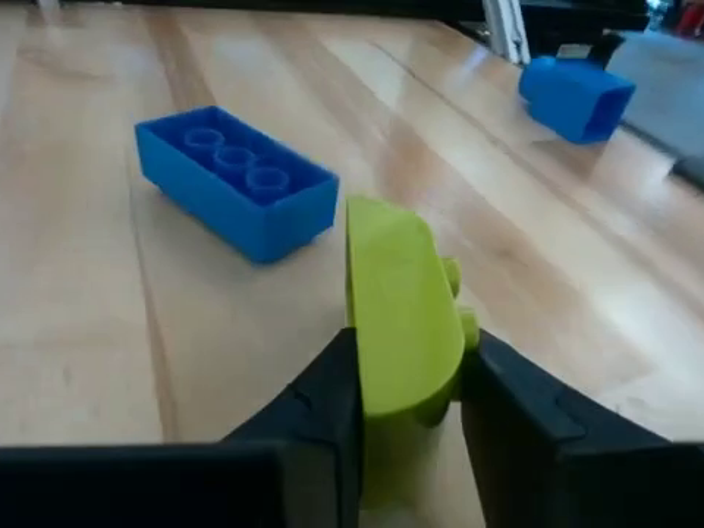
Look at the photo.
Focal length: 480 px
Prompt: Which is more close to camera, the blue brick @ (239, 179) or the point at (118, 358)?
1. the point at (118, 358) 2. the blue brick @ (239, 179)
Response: 1

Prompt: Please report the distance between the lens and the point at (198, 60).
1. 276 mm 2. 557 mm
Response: 1

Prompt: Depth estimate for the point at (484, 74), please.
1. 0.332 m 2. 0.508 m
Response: 1

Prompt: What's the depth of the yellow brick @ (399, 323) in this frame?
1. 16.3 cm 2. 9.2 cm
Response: 2

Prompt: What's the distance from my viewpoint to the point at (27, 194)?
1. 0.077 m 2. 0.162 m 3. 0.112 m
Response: 2

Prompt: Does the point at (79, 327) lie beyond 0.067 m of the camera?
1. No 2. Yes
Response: 2

